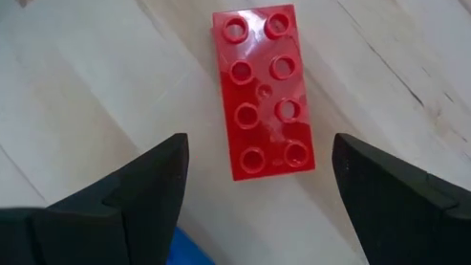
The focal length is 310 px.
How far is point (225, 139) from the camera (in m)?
0.134
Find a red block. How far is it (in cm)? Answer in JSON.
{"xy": [254, 32], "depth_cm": 11.3}
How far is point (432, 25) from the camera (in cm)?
14.0
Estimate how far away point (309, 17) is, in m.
0.137
